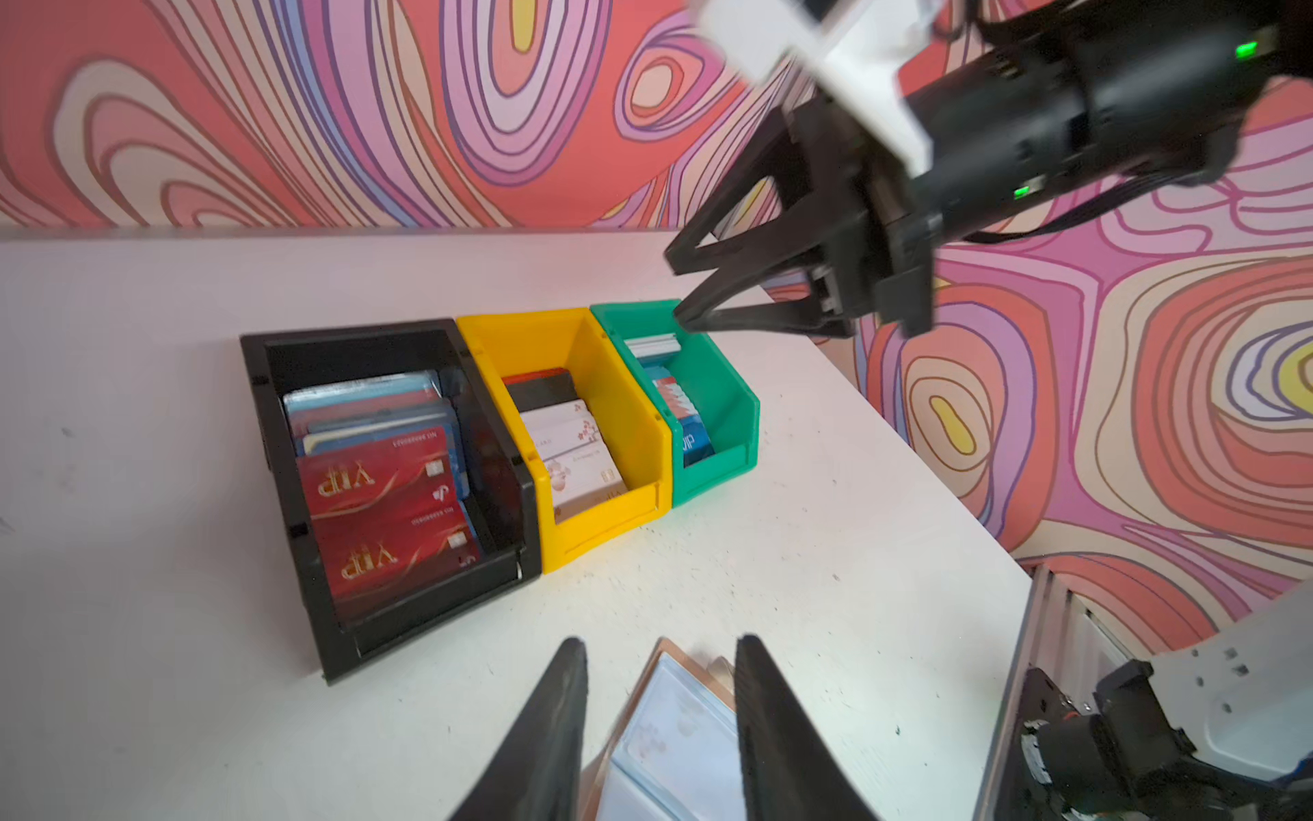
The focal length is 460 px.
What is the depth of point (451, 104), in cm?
46.8
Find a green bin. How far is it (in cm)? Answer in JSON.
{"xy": [717, 397], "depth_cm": 47.8}
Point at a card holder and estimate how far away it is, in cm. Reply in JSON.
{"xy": [675, 724], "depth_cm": 30.4}
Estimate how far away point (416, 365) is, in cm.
34.4
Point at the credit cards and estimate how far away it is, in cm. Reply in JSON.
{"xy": [383, 497], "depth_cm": 30.5}
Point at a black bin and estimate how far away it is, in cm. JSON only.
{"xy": [284, 356], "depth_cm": 28.3}
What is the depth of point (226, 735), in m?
0.223
